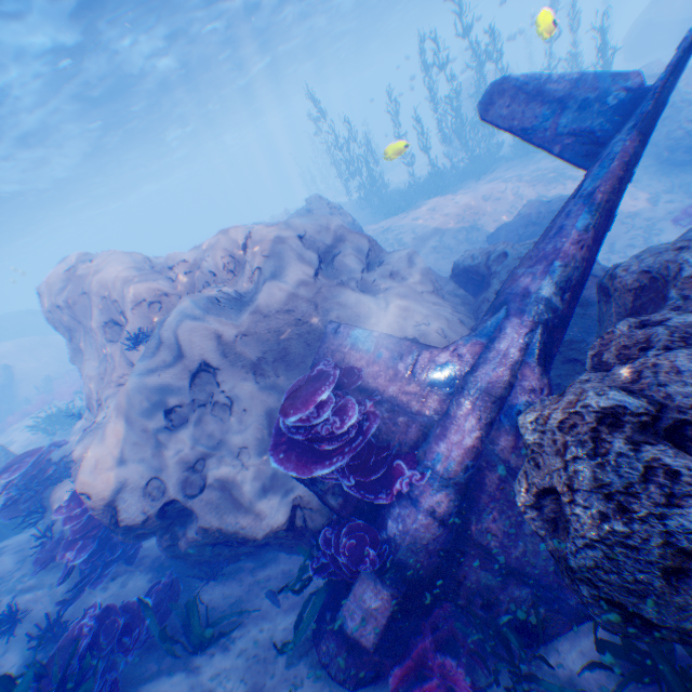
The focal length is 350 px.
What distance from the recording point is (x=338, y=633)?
4.56m

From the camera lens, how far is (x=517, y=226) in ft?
39.5

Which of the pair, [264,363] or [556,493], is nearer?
[556,493]

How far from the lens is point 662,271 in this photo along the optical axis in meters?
3.37

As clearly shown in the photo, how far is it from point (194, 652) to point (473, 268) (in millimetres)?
8718

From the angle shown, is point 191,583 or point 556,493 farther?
point 191,583

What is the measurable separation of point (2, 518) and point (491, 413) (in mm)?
10659

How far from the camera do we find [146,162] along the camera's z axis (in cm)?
3906

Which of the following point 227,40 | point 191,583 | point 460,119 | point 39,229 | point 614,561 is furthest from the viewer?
point 39,229

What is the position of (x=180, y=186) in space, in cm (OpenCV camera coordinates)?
(-3523, -3385, 7344)

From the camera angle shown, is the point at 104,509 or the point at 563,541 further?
the point at 104,509

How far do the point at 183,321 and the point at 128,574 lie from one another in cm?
518

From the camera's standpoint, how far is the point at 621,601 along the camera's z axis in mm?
2188

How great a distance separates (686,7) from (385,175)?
2352 centimetres

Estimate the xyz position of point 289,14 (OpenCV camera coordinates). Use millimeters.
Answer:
(-3615, -21102, 22031)

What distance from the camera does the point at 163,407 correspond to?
636 cm

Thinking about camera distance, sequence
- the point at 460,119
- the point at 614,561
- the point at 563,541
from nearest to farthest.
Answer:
the point at 614,561 < the point at 563,541 < the point at 460,119

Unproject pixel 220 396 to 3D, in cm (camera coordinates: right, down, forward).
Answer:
(-232, 92, 636)

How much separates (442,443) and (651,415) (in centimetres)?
231

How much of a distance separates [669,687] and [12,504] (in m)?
11.3

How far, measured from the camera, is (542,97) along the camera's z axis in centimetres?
586

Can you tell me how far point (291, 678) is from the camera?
187 inches

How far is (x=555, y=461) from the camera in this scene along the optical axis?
2734 millimetres
